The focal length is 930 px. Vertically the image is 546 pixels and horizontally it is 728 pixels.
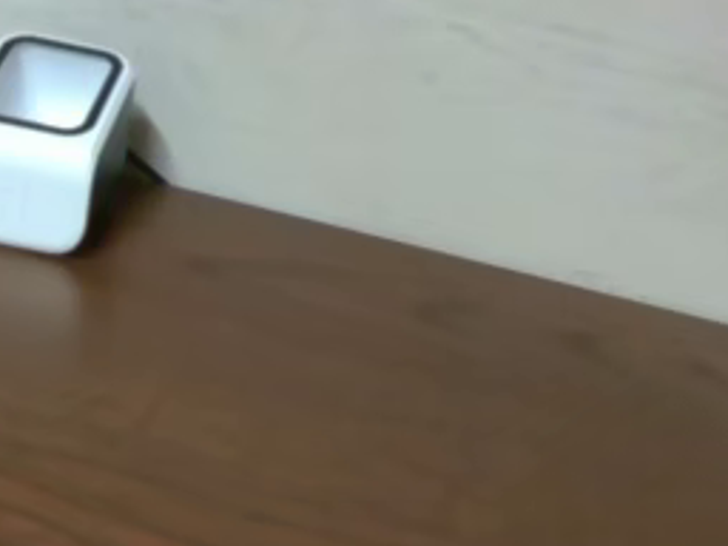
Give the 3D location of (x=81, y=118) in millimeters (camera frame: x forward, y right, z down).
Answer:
(505, -156, -85)

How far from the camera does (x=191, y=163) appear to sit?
2.017 ft

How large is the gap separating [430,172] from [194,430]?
26.9 cm

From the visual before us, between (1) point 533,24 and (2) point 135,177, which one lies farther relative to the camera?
(2) point 135,177

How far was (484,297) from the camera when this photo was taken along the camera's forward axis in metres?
0.58

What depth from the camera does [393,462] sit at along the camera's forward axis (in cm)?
40.5

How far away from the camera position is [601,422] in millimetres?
476

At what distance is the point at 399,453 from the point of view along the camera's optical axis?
1.355 ft

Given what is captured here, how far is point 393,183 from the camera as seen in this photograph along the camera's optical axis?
0.60 metres

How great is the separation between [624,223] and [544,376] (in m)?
0.14

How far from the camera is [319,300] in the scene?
525 mm

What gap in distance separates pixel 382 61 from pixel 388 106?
0.03m

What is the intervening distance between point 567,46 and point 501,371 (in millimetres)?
198

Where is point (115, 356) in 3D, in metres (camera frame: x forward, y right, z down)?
(0.429, -0.118, 0.040)

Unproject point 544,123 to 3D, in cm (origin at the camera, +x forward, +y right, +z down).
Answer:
(57.7, 10.8, -8.9)

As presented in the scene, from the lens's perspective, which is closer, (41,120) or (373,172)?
(41,120)

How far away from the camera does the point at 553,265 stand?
61.3 cm

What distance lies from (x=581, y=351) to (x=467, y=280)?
0.291 feet

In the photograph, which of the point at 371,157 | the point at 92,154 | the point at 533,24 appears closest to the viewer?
the point at 92,154

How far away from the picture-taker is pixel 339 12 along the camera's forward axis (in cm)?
56.6

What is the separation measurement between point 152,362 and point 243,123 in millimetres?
219

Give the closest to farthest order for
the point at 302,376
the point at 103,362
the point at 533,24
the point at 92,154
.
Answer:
the point at 103,362 → the point at 302,376 → the point at 92,154 → the point at 533,24

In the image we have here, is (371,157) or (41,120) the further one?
(371,157)
